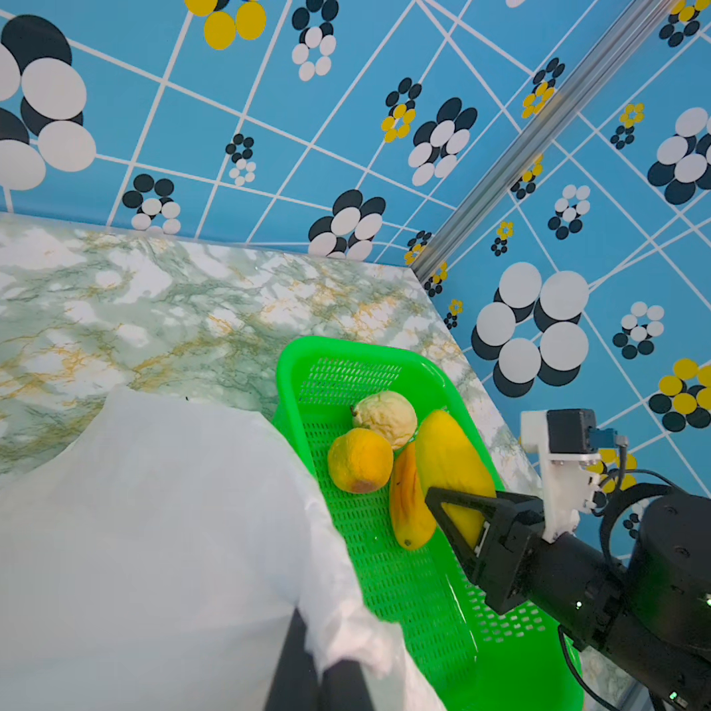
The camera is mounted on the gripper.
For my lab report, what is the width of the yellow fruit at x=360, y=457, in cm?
Roughly 7.0 cm

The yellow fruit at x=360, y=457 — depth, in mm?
Roughly 471 mm

